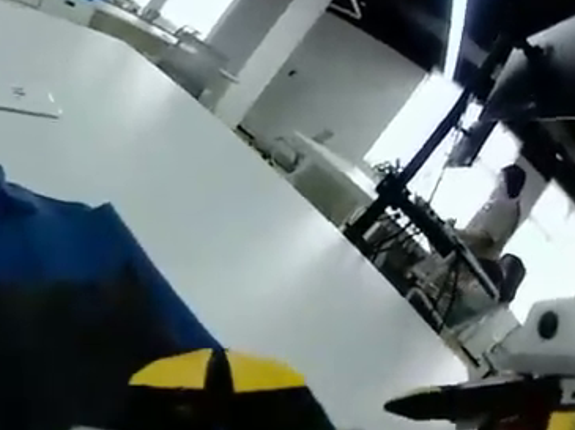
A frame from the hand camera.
The distance between the lens and the white tabletop at (172, 183) is 294 millimetres.
Out of the surface at (282, 252) and the surface at (408, 49), closest to the camera is the surface at (282, 252).
Between the surface at (210, 307) and the surface at (293, 107), the more distant from the lens is the surface at (293, 107).
The surface at (255, 19) is at a depth of 3786 millimetres.
